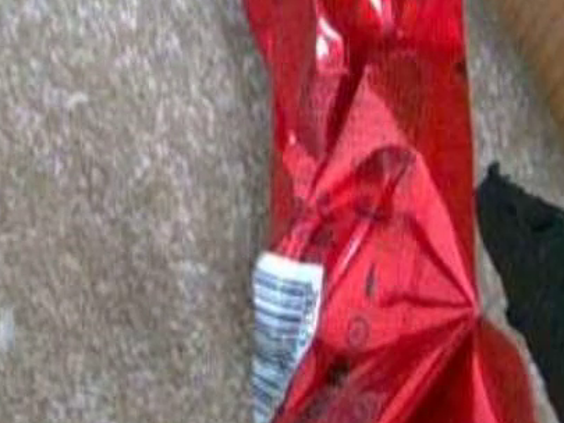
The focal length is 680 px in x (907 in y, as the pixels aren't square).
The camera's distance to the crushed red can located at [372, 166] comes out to 154 mm.
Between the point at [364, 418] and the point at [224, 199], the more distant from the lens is the point at [224, 199].
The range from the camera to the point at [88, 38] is 208 mm.
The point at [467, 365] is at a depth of 142 mm.
